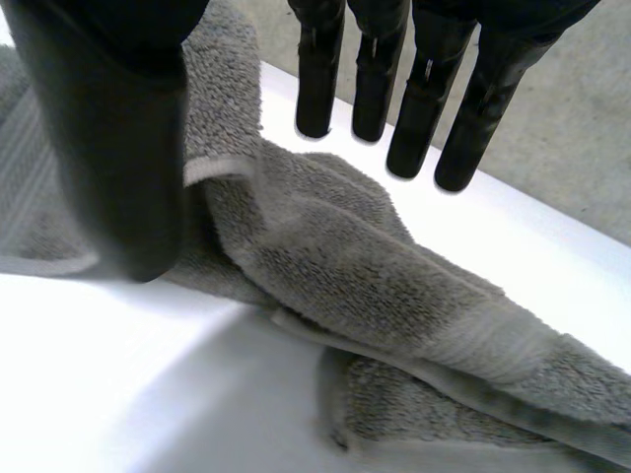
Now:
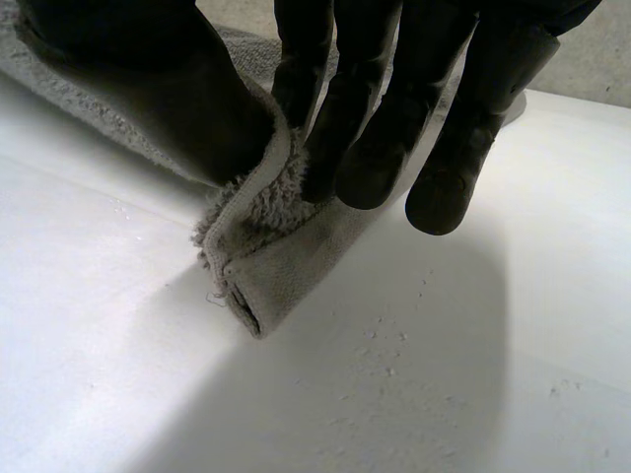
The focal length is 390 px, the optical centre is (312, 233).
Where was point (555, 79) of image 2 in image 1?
[544, 190]
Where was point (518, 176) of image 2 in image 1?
[487, 272]
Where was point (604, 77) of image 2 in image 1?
[582, 200]
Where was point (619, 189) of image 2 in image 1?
[563, 302]
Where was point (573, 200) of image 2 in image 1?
[524, 303]
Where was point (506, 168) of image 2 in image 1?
[480, 262]
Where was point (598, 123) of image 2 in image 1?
[567, 238]
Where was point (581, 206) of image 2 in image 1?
[529, 309]
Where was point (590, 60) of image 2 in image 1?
[574, 183]
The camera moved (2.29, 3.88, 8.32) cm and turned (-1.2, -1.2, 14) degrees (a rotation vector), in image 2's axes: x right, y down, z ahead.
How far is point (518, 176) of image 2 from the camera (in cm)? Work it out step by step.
In image 1: (487, 272)
Lens distortion: small
Without the rotation = (487, 272) rotated by (1.2, 1.2, -14) degrees = (500, 219)
Disparity in y = 219 - 176 = 43 px
Pixels from centre = 219 - 233 = -14 px
Depth = (focal length × move down - pixels from centre × move ahead) / disparity = (390 × 3.88 - (-14) × 8.32) / 43 = (1513.2 - (-116.48)) / 43 = 1629.68 / 43 = 37.9 cm
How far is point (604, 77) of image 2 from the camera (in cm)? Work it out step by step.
In image 1: (582, 200)
Lens distortion: small
Without the rotation = (582, 200) rotated by (1.2, 1.2, -14) degrees = (578, 125)
Disparity in y = 125 - 77 = 48 px
Pixels from centre = 125 - 233 = -108 px
Depth = (focal length × move down - pixels from centre × move ahead) / disparity = (390 × 3.88 - (-108) × 8.32) / 48 = (1513.2 - (-898.56)) / 48 = 2411.76 / 48 = 50.2 cm
